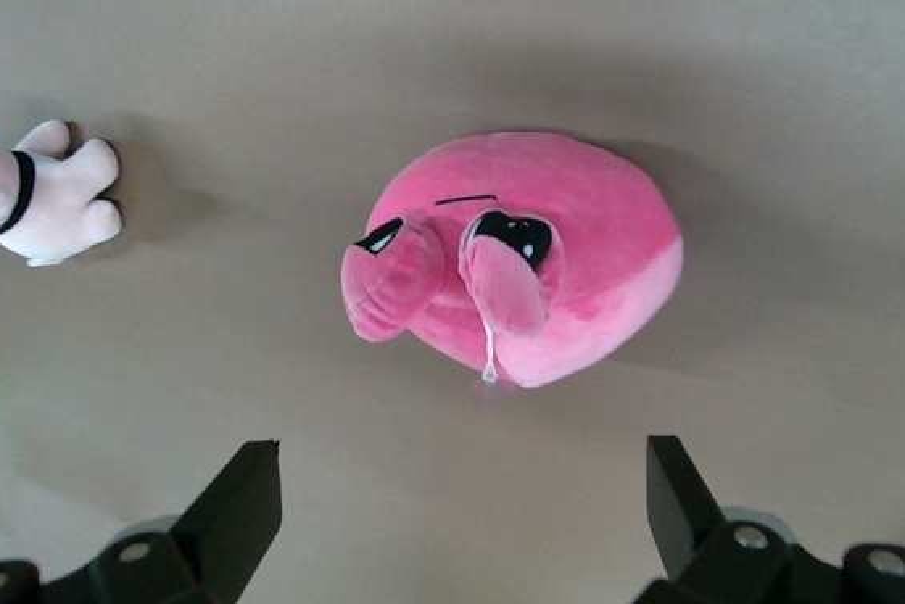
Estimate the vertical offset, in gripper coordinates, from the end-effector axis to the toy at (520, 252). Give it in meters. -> up 0.036 meters
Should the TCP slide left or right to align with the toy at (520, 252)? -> right
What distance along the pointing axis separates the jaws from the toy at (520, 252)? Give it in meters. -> roughly 0.101 meters
